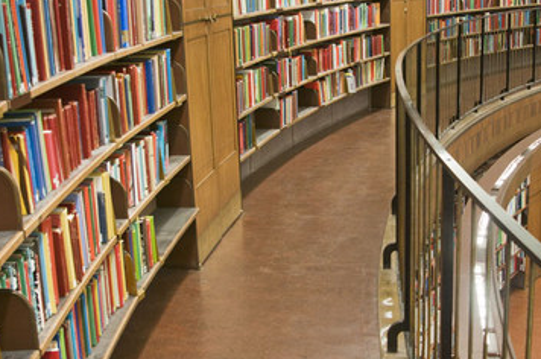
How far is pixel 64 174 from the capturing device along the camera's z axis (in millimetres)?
2401

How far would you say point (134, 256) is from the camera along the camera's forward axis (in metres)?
3.13

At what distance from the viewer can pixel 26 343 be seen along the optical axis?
6.68 feet

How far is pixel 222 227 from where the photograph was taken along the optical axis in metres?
4.35

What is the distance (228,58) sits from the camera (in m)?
4.52

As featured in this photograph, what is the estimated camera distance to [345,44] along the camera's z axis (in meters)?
7.14

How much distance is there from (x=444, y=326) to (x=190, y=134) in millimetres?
2192

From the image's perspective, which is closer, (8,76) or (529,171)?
(8,76)

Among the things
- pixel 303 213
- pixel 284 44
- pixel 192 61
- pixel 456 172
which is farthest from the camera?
pixel 284 44

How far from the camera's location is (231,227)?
4.51 metres

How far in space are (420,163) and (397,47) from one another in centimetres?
579

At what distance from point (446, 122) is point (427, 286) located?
2.98m

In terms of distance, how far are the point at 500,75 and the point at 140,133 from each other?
167 inches

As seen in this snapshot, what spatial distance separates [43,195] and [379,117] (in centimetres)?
583

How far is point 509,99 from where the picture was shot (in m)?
6.07

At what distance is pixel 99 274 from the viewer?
275 centimetres

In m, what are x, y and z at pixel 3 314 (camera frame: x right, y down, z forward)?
(-0.67, 0.34, 2.03)

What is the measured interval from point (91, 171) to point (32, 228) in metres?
0.59

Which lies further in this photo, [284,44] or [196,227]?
[284,44]

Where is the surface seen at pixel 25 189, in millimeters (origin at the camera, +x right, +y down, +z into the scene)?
(-638, 27, 2118)

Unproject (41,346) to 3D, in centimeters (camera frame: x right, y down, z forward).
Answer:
(-59, 43, 207)

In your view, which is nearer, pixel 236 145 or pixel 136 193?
pixel 136 193

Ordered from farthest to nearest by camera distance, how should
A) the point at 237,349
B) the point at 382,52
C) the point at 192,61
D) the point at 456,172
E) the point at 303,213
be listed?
the point at 382,52
the point at 303,213
the point at 192,61
the point at 237,349
the point at 456,172
